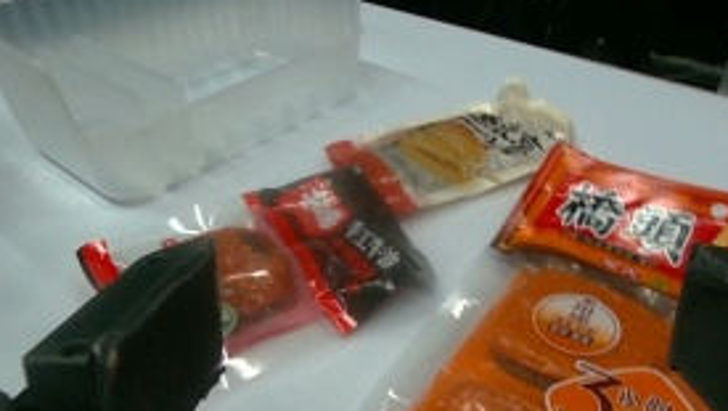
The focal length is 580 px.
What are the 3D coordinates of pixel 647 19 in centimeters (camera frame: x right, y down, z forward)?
(80.5, -52.5, 163.3)

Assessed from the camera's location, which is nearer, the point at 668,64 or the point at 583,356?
the point at 583,356

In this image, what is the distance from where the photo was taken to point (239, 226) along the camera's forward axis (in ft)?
1.00

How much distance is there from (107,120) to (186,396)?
0.953ft

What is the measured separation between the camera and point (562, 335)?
0.742 feet

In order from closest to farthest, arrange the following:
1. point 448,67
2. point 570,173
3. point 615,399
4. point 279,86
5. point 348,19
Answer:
point 615,399, point 570,173, point 279,86, point 348,19, point 448,67

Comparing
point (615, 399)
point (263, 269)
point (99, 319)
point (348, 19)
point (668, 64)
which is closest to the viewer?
point (99, 319)

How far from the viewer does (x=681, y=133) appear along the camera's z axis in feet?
1.32

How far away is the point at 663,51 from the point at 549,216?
1910 mm

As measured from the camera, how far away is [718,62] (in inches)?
73.39

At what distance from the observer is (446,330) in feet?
0.85

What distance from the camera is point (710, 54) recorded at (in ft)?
6.05

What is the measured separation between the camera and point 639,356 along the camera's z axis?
213 mm

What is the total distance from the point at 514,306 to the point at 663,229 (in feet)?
0.34

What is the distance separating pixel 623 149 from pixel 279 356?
275 mm

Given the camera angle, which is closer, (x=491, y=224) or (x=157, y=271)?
(x=157, y=271)

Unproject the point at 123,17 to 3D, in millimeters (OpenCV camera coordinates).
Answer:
(-176, -137, 439)

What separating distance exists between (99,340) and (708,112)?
47.5 centimetres

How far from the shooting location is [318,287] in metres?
0.27

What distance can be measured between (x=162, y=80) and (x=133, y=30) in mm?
130

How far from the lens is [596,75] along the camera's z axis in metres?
0.49

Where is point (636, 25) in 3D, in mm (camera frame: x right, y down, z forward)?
(819, -538, 1726)

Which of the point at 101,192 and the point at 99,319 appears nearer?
the point at 99,319
